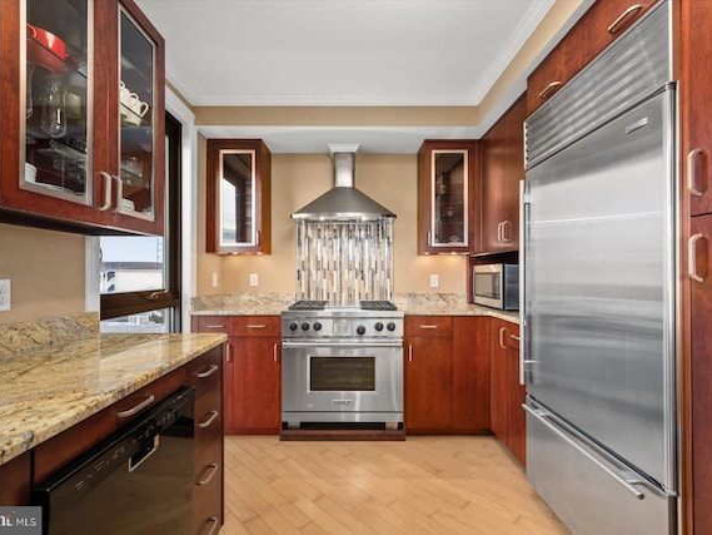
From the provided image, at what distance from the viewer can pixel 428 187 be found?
323 cm

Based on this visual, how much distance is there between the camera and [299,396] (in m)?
2.85

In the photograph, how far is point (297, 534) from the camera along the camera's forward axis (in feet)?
5.89

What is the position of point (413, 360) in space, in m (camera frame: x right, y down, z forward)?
(0.43, 0.69, 2.88)

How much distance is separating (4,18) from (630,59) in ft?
6.14

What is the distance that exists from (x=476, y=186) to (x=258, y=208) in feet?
5.88

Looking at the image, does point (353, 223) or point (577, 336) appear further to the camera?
point (353, 223)

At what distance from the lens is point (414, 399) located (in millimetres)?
2872

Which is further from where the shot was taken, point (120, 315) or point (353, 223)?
point (353, 223)

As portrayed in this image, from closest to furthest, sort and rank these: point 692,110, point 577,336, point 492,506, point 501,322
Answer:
1. point 692,110
2. point 577,336
3. point 492,506
4. point 501,322

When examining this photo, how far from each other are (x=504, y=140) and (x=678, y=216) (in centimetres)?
166

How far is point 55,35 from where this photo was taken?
3.90 ft

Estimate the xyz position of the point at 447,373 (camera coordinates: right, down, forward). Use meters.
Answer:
(0.68, 0.78, 2.87)

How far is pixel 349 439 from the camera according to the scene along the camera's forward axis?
279 cm

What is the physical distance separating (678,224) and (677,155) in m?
0.20

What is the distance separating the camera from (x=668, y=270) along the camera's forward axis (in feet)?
3.85

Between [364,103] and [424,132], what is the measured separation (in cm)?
52

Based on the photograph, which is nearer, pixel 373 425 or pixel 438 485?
pixel 438 485

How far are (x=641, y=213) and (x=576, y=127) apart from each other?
0.55 metres

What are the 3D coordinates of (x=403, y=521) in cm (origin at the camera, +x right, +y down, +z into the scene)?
(23, 123, 189)

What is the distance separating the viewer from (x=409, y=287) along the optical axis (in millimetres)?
3561

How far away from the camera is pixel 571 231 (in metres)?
1.66

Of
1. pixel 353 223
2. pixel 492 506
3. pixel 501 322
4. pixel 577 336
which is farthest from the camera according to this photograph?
pixel 353 223
